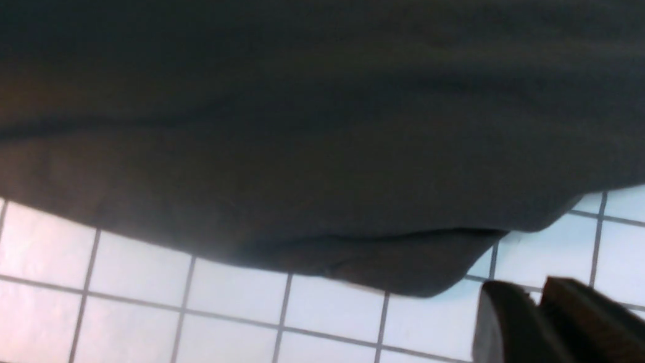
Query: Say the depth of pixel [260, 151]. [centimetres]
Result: 27.9 centimetres.
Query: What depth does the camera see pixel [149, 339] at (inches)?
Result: 10.8 inches.
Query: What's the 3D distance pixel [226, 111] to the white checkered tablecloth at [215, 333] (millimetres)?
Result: 109 millimetres.
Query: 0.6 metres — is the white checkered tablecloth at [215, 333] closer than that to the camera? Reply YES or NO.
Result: YES.
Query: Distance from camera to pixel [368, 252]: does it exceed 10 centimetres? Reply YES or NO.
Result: YES.
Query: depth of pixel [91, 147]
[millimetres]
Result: 283 millimetres.
